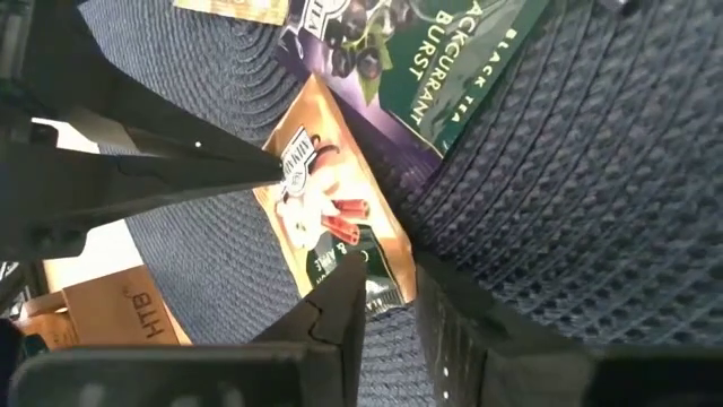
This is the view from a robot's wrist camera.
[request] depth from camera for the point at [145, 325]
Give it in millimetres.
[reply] roughly 242 mm
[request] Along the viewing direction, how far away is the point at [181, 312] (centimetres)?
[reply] roughly 24.4 cm
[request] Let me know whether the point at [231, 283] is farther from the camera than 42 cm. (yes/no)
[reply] no
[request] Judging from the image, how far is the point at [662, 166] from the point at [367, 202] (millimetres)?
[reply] roughly 74 mm
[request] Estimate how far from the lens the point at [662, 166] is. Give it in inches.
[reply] roughly 2.9 in
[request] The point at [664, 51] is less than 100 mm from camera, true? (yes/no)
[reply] yes
